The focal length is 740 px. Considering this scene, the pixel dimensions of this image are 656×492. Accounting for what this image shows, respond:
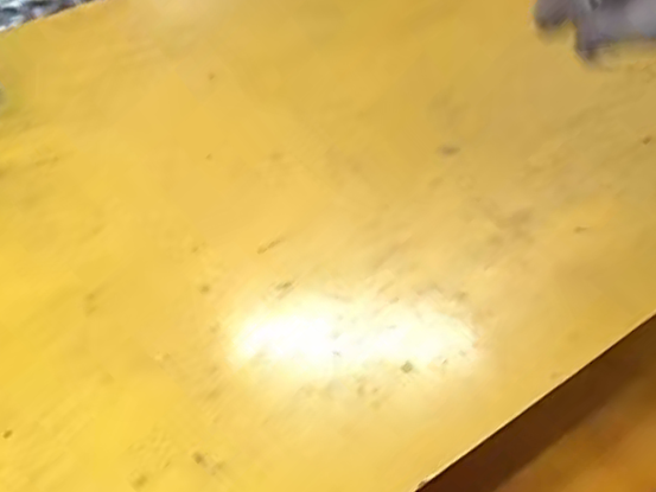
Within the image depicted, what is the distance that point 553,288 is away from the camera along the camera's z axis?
1.336 ft

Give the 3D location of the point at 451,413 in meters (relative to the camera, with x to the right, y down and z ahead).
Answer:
(0.062, 0.084, 0.358)

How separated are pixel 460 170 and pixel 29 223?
0.27 meters

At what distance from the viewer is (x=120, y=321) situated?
0.40m

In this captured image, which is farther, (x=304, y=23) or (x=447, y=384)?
(x=304, y=23)

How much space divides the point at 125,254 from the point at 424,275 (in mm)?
172

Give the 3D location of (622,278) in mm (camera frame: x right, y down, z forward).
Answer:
(173, 19, 428)

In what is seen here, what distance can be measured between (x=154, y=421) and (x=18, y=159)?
235 millimetres

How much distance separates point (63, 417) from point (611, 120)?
1.260ft

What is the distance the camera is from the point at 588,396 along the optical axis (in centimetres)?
41.0

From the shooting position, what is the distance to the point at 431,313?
39.6 cm

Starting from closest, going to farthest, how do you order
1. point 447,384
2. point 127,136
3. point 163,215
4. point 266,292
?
point 447,384 → point 266,292 → point 163,215 → point 127,136

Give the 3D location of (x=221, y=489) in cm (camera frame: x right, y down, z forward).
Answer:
(-4.9, 11.1, 32.7)

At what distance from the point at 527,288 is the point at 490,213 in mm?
63

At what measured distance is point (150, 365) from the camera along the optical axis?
1.238ft

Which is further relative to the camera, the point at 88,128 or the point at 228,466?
the point at 88,128

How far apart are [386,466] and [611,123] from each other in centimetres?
29.2

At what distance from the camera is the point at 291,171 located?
488 mm

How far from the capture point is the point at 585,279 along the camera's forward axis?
16.50 inches

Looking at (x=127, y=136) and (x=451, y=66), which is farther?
(x=451, y=66)

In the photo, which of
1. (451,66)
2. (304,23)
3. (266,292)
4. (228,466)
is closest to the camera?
(228,466)

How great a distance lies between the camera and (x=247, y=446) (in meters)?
0.34

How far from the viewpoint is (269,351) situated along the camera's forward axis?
382 mm
